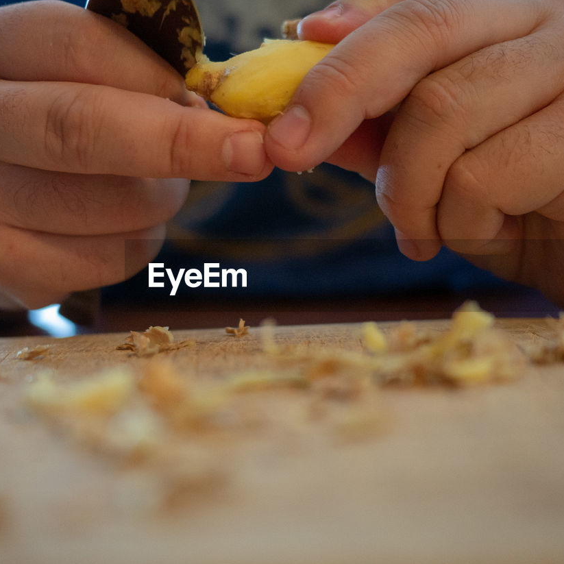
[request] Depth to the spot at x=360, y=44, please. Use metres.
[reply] Approximately 0.169 metres
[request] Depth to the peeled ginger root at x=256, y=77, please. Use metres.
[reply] Approximately 0.170 metres
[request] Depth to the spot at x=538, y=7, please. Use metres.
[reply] Approximately 0.195 metres
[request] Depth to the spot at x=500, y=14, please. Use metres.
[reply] Approximately 0.186 metres
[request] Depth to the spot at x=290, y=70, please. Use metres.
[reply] Approximately 0.172 metres
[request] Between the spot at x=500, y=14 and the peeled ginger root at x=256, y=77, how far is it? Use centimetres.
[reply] Approximately 6.8 centimetres
